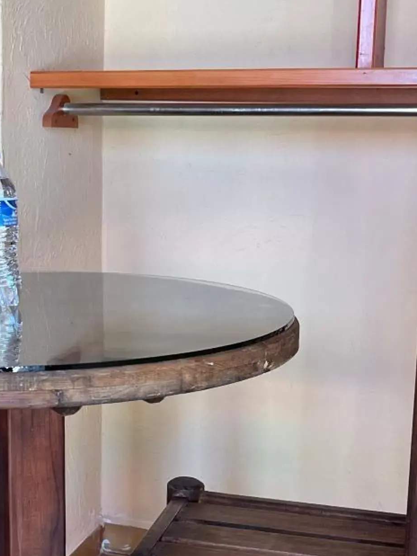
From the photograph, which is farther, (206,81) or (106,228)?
(106,228)

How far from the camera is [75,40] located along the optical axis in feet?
7.29

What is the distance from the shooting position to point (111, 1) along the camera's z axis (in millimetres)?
2393

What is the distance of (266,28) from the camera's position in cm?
230

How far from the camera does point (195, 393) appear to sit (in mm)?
2500

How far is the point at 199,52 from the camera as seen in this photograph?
7.70 ft

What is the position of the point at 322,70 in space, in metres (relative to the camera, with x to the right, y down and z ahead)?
(0.20, -0.38, 1.86)

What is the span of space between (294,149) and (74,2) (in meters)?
0.59

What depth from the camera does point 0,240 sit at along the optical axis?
1.46 metres

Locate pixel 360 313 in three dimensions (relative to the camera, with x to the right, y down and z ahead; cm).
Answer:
(34, 8, 232)

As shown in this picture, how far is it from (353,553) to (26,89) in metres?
1.12

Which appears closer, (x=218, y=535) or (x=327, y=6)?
(x=218, y=535)

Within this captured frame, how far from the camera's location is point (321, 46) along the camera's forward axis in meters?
2.27

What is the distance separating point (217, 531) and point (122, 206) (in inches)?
45.5

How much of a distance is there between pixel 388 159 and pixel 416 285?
0.29m

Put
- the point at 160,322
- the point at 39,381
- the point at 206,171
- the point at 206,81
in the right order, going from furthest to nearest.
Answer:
the point at 206,171, the point at 206,81, the point at 160,322, the point at 39,381

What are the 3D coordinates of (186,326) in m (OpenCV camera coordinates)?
(-0.03, 0.06, 1.28)

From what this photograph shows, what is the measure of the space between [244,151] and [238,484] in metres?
0.81

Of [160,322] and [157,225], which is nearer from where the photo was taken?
[160,322]

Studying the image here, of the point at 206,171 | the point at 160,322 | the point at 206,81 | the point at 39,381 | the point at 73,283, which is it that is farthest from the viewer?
the point at 206,171

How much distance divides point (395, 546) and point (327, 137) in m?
1.13

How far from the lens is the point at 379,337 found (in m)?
2.31

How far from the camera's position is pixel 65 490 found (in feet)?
5.57
